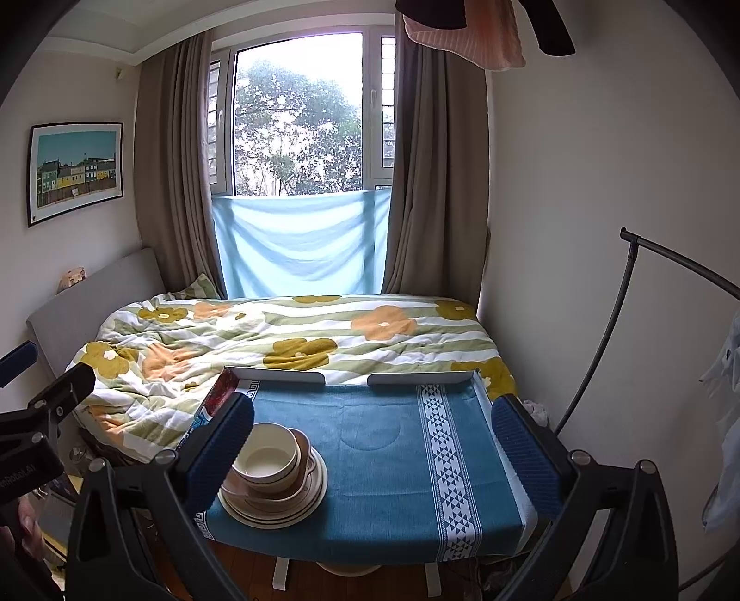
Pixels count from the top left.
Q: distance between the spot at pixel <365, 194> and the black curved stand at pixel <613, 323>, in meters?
1.496
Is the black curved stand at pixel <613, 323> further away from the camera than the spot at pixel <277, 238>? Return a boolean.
false
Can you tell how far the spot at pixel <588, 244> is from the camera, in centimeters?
64.8
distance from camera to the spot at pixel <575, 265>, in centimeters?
72.5
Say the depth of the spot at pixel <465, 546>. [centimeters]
31.9
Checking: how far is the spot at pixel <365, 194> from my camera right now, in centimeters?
160.5
